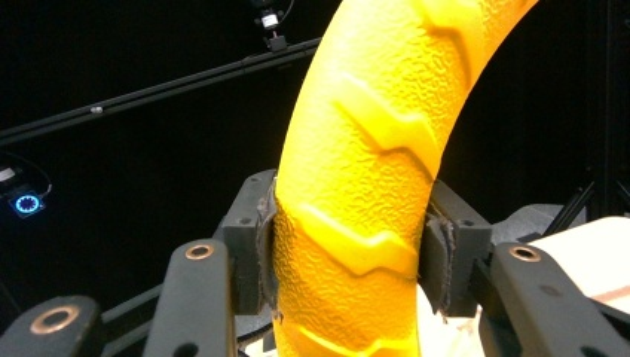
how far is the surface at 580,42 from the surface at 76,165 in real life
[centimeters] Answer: Around 170.4 centimeters, point to point.
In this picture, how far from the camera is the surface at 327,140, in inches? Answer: That's 2.8 inches.
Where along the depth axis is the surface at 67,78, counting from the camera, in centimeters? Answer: 91.5 centimeters or so.
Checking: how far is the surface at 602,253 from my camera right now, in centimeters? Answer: Maybe 43.1 centimeters.
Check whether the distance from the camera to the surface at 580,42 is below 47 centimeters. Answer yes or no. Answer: No
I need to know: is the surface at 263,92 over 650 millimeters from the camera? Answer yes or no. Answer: Yes
